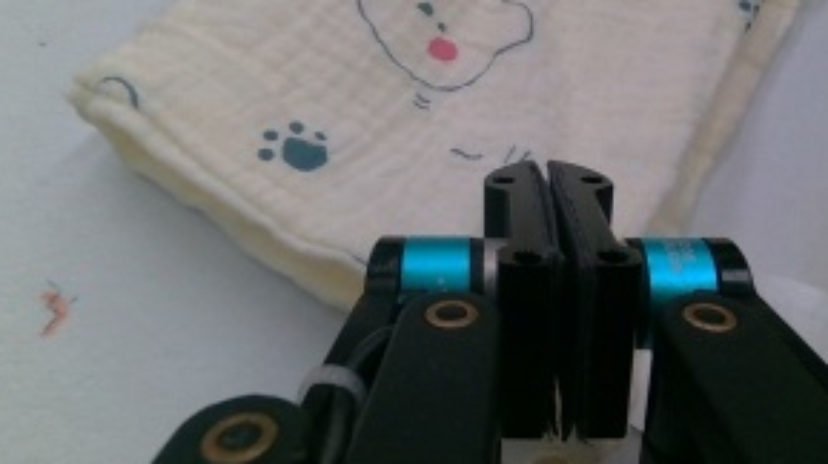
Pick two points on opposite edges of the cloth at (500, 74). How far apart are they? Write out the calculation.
True size ≈ 17.1 cm
Endpoints: (81, 74), (760, 74)
Size in pixels = 760 - 81 = 679 px
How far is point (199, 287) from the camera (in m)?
0.138
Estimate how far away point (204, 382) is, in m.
0.126
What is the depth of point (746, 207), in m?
0.146
